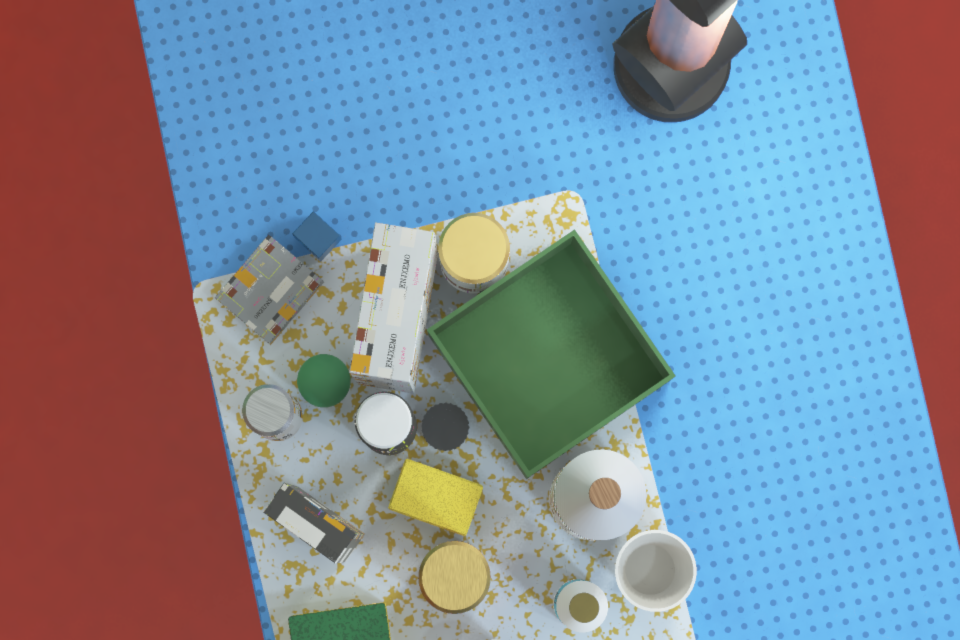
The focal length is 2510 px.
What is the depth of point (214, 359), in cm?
268.3
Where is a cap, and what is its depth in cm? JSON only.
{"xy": [445, 426], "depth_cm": 265.6}
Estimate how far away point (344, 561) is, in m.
2.631
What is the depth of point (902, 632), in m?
2.660
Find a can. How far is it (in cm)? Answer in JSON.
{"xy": [473, 252], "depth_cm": 258.3}
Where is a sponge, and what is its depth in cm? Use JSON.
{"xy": [435, 497], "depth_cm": 263.7}
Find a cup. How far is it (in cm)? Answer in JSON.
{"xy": [655, 570], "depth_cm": 266.0}
